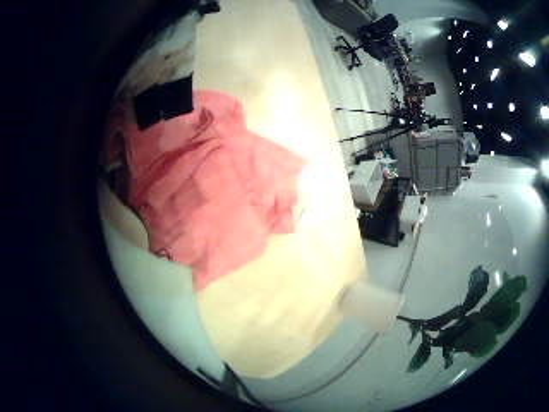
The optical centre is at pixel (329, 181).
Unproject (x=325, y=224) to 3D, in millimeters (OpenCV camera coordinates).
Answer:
(-11, 103, 303)

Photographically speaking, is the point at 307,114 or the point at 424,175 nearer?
the point at 307,114

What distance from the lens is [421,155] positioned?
1.56 metres

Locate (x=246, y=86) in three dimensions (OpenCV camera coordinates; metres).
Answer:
(-0.136, -0.155, 0.155)

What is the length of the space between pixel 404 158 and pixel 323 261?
6.256ft

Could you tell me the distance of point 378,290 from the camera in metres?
0.37

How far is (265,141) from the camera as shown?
17.7 centimetres

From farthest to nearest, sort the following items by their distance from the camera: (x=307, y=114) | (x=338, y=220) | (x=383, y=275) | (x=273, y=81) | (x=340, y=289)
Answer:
(x=383, y=275), (x=340, y=289), (x=338, y=220), (x=307, y=114), (x=273, y=81)

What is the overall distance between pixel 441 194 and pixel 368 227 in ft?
4.36

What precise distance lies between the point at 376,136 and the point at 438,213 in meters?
1.40

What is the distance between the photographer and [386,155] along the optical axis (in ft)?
5.67

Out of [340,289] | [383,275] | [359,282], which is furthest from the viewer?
[383,275]

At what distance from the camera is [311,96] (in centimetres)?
25.8

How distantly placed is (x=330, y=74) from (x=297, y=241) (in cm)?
189.1

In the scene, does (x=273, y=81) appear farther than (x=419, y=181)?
No

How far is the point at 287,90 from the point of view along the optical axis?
21.3 cm

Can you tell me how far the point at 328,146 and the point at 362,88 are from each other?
2483mm

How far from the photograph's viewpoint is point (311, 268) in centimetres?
27.2

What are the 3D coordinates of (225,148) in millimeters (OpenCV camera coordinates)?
(-133, -42, 134)

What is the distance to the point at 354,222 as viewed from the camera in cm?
40.7

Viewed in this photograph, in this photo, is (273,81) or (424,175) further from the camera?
(424,175)

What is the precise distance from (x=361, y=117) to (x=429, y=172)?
4.460 ft

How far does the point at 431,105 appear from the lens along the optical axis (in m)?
4.37
